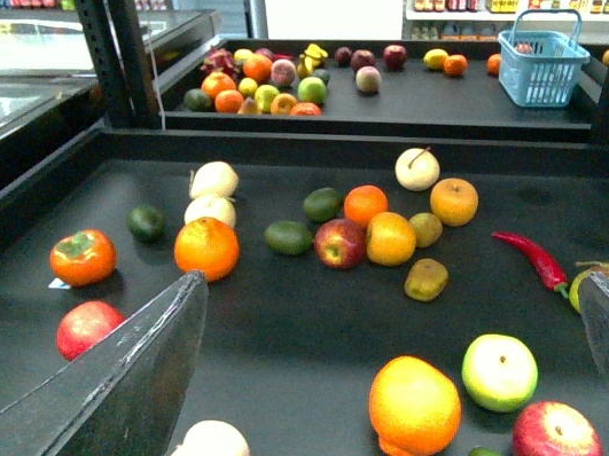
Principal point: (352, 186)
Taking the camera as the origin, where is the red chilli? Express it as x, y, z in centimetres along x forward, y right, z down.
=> (73.6, 29.4, 11.8)
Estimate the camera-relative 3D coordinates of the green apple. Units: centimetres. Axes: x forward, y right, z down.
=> (50.3, 16.5, 20.5)
